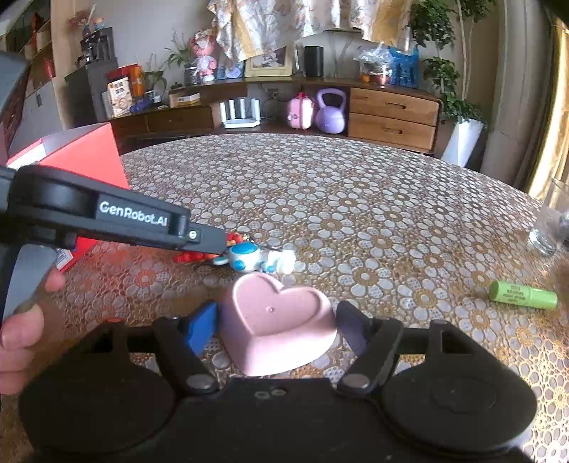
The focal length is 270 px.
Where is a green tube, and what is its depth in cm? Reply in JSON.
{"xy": [500, 291], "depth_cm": 14.8}
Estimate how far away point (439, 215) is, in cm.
24.9
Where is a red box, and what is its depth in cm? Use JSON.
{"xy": [88, 151], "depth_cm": 19.6}
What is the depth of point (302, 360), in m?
0.12
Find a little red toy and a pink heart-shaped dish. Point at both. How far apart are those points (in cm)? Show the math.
Little red toy: at (234, 238), depth: about 20.5 cm
Pink heart-shaped dish: at (275, 328), depth: about 11.4 cm
Difference across the image: about 5.4 cm
Depth difference = 20.5 - 11.4 = 9.1 cm
Distance = sqrt(difference across the image^2 + depth difference^2) = sqrt(5.4^2 + 9.1^2) = 10.6 cm
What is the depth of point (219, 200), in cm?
28.2
